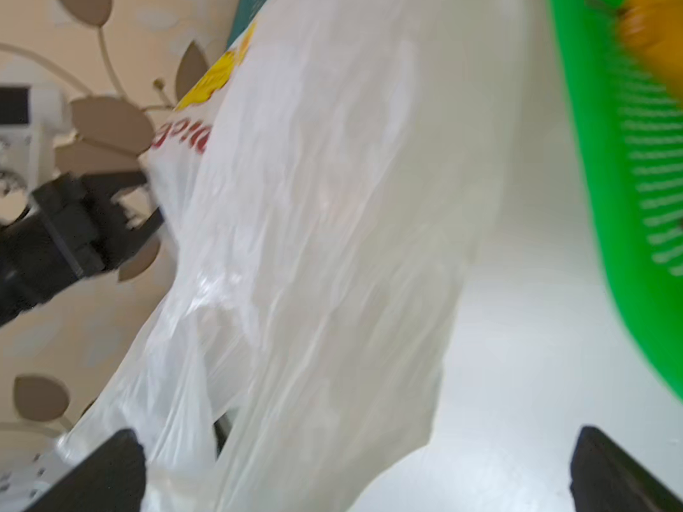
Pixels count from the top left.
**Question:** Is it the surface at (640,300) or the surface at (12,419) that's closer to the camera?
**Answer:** That's the surface at (640,300).

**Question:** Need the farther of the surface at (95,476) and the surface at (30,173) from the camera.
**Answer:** The surface at (30,173) is further away.

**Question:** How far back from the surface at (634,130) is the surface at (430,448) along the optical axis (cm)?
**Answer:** Around 14.2 cm deeper.

